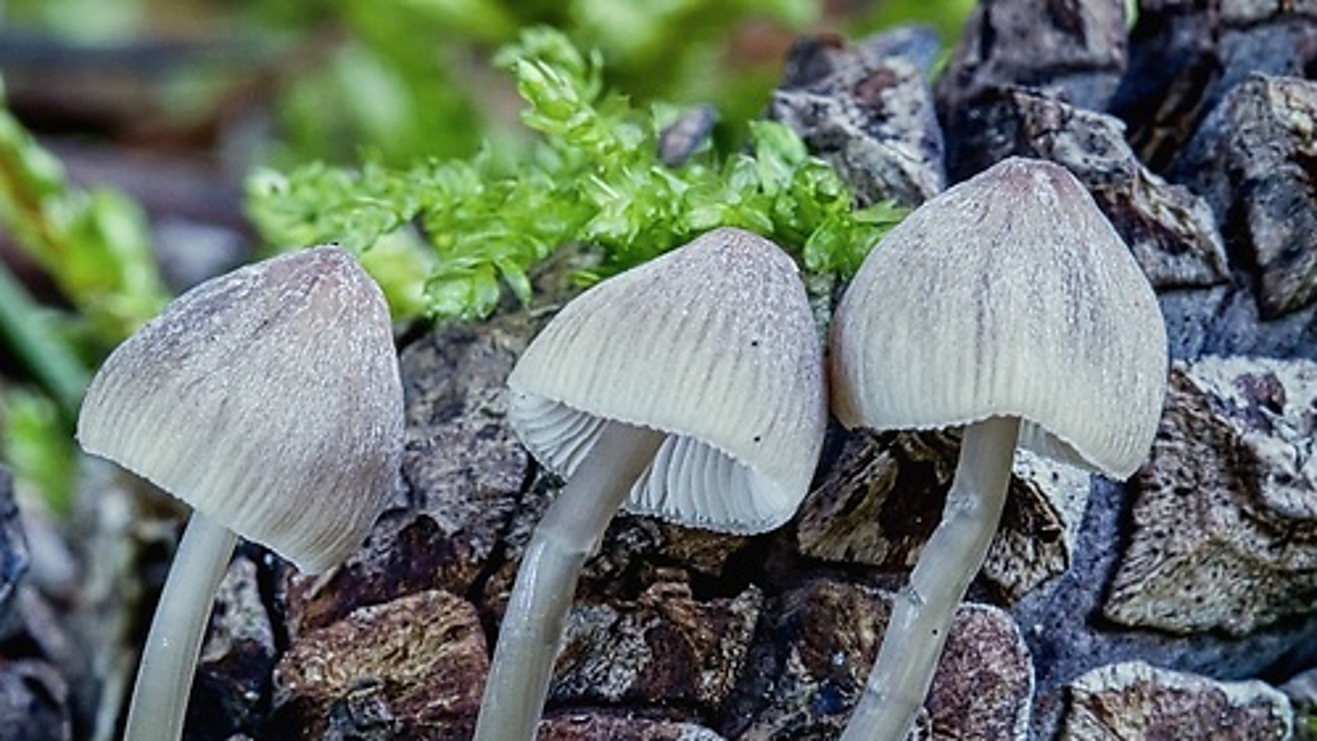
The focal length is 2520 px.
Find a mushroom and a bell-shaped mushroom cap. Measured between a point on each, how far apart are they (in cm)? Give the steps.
Mushroom: pixel (637, 441), depth ≈ 10.9 cm
Bell-shaped mushroom cap: pixel (1006, 323), depth ≈ 10.2 cm
Difference across the image ≈ 1.5 cm
Depth difference = 10.9 − 10.2 = 0.7 cm
Straight-line distance = √(difference across the image² + depth difference²) = √(1.5² + 0.7²) = 1.7 cm
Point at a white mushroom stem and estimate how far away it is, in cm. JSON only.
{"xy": [515, 729], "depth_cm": 10.9}
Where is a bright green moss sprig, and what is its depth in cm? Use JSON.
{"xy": [560, 199], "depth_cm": 12.7}
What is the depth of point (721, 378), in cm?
10.2
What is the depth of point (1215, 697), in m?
0.116
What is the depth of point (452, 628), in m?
0.116
